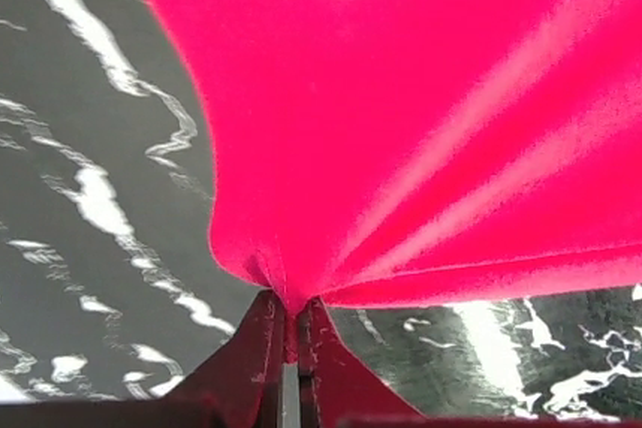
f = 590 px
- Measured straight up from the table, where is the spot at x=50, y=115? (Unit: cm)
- 0.0 centimetres
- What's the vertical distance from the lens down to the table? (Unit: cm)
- 14.5 centimetres
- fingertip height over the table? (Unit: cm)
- 4.6 centimetres
